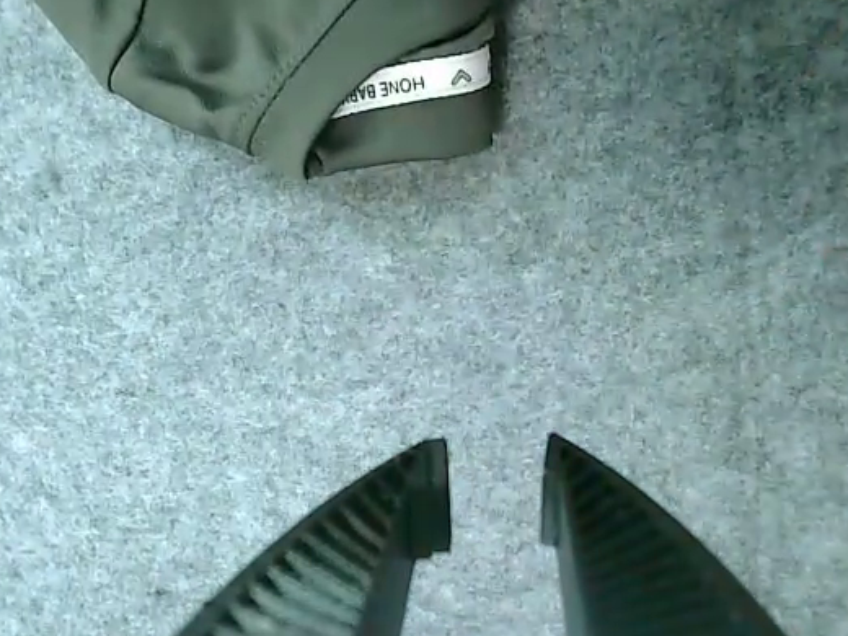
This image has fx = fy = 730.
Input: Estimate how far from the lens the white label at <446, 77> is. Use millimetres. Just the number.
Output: 192
